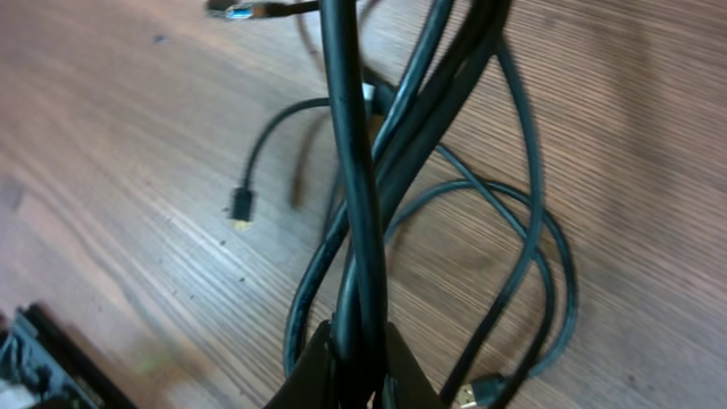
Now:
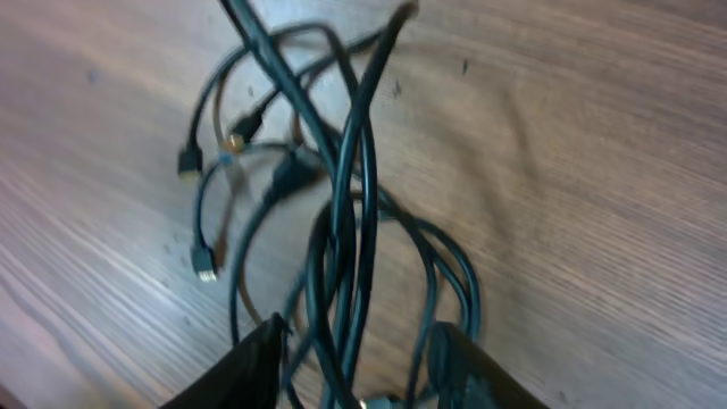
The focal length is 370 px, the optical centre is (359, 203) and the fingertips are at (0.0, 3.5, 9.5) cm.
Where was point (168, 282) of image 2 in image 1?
[227, 242]
